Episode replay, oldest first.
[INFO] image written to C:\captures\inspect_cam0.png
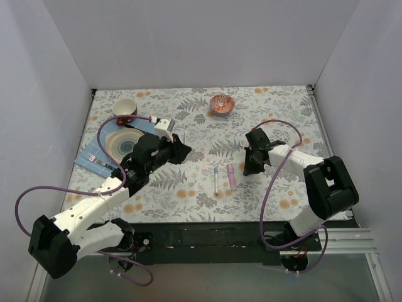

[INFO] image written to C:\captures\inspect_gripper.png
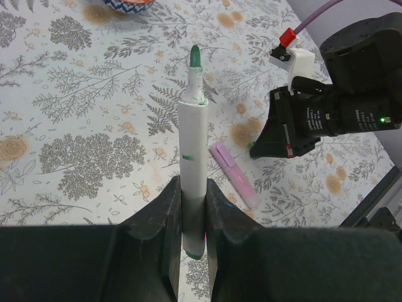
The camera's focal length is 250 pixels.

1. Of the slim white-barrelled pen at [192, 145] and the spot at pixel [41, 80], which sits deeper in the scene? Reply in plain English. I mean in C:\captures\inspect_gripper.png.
The spot at pixel [41, 80].
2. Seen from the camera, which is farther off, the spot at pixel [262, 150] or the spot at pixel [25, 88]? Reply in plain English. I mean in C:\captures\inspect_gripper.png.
My answer is the spot at pixel [262, 150].
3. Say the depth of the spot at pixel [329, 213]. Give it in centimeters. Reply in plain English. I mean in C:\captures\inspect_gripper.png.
Roughly 45.8 cm.
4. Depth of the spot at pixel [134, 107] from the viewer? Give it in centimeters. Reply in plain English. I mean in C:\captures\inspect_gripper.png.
It's 37.2 cm away.
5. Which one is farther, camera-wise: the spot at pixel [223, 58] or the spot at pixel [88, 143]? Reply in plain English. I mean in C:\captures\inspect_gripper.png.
Probably the spot at pixel [223, 58].
